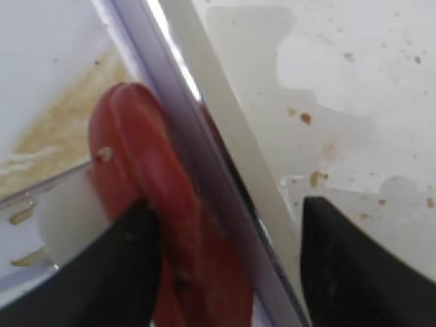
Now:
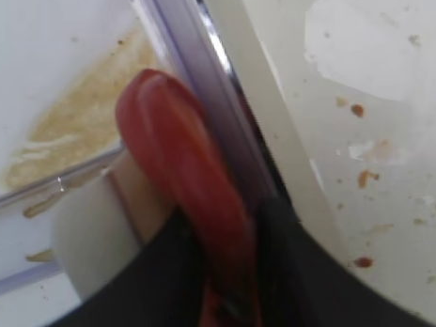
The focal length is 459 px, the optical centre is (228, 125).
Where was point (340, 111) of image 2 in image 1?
[291, 119]
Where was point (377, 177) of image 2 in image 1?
[326, 176]
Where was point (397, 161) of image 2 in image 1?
[342, 162]
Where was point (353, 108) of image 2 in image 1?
[302, 116]
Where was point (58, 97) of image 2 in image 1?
[41, 112]
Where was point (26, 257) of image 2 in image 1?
[11, 262]
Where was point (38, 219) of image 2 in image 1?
[23, 224]
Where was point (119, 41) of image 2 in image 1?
[96, 62]
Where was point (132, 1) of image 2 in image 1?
[106, 26]
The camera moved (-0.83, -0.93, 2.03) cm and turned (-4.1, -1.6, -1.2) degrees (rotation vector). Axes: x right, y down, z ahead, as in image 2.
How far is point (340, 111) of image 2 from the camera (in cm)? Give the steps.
Match in image 1: (291, 119)
Lens distortion: small
With the camera's turn undone = (291, 119) rotated by (4.1, 1.6, 1.2) degrees = (305, 87)
Disparity in x = 305 - 340 = -35 px
Pixels from centre = 305 - 228 = 77 px
Depth = (focal length * move right - pixels from centre * move ahead) / disparity = (459 * (-0.83) - 77 * 2.03) / (-35) = (-380.97 - 156.31) / (-35) = -537.28 / (-35) = 15.4 cm
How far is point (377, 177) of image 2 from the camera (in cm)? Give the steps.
Match in image 1: (326, 176)
Lens distortion: small
With the camera's turn undone = (326, 176) rotated by (4.1, 1.6, 1.2) degrees = (338, 145)
Disparity in x = 338 - 377 = -39 px
Pixels from centre = 338 - 228 = 110 px
Depth = (focal length * move right - pixels from centre * move ahead) / disparity = (459 * (-0.83) - 110 * 2.03) / (-39) = (-380.97 - 223.3) / (-39) = -604.27 / (-39) = 15.5 cm
